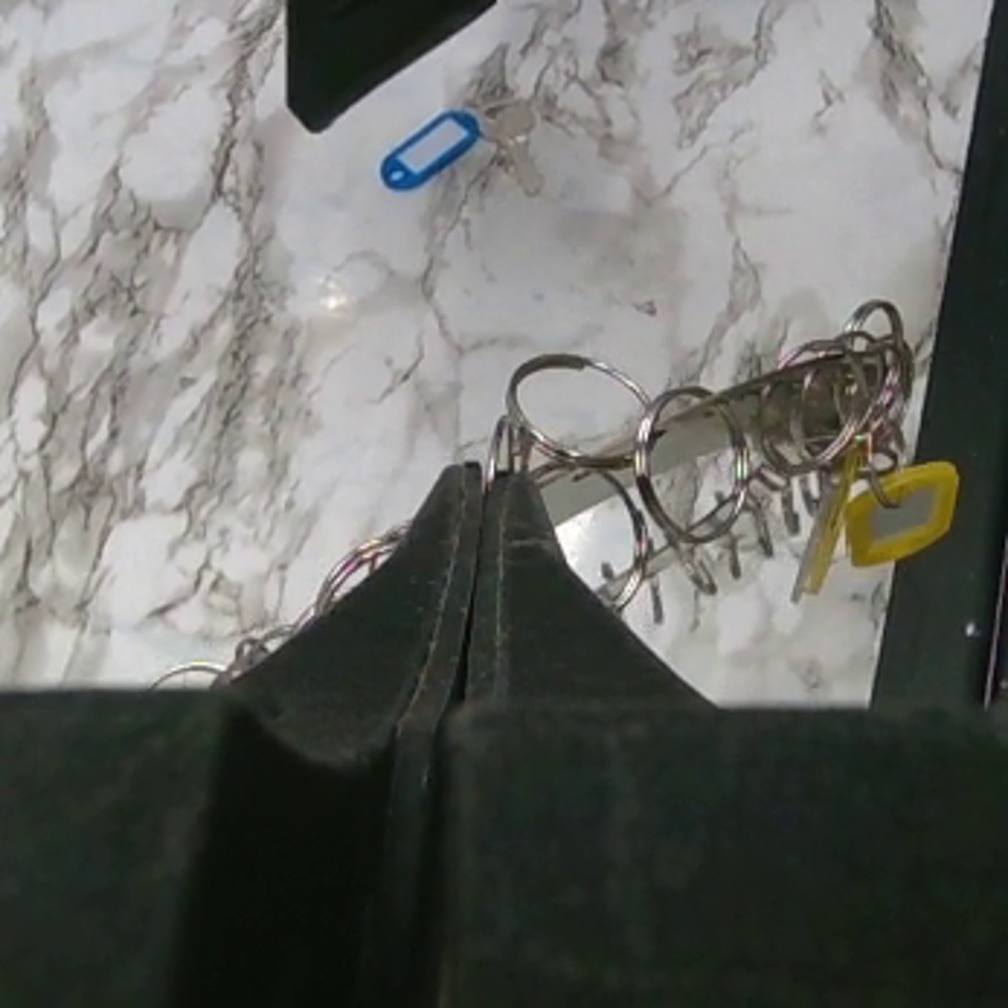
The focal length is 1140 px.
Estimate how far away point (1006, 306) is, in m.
0.438
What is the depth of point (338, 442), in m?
0.430
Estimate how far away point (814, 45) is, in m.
0.505
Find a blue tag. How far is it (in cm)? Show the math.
Position in the image: (451, 135)
Opposite edges: (385, 184), (475, 116)
Size in pixels = sqrt((475 - 385)^2 + (184 - 116)^2) = 113 px
True size: about 5.0 cm
Distance from the camera = focal length * true size / size in pixels = 1140 * 5.0 / 113 = 50.4 cm
